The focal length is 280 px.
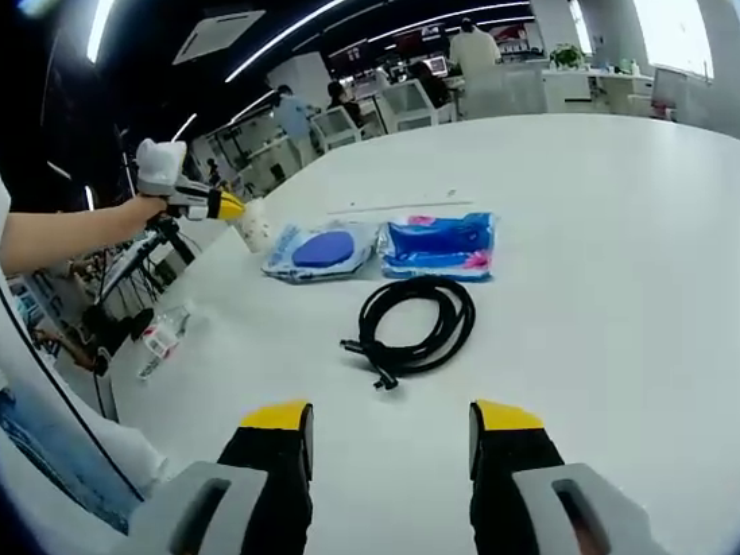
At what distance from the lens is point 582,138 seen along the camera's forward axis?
44.5 centimetres

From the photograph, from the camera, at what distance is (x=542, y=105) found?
3.348ft

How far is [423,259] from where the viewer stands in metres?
0.320

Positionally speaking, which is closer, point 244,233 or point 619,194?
point 619,194

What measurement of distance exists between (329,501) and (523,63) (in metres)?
1.675

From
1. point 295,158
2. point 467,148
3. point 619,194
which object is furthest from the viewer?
point 295,158

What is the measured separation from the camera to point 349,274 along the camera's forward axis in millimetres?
350

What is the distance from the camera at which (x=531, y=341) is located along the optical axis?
19.5 cm

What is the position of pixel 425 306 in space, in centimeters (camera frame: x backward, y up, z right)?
(-27.1, -2.8, 5.3)

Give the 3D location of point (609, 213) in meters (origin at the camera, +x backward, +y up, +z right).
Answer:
(-0.256, 0.081, 0.298)

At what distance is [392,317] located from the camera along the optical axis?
27.6 cm

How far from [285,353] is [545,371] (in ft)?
0.828

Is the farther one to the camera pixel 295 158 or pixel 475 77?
pixel 295 158

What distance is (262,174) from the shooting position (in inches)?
179.46

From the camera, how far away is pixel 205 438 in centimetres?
23.5

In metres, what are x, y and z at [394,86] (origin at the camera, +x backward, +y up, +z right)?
(-2.131, 1.707, 0.195)

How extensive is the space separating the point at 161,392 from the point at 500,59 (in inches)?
115.14

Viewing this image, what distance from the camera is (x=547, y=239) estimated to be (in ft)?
0.887

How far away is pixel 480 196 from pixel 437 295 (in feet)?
0.702

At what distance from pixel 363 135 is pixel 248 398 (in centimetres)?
304.1

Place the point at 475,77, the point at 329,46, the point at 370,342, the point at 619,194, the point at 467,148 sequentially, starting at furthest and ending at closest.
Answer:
the point at 329,46, the point at 475,77, the point at 467,148, the point at 619,194, the point at 370,342

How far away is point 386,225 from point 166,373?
0.416m

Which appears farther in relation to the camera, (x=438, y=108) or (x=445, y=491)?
(x=438, y=108)
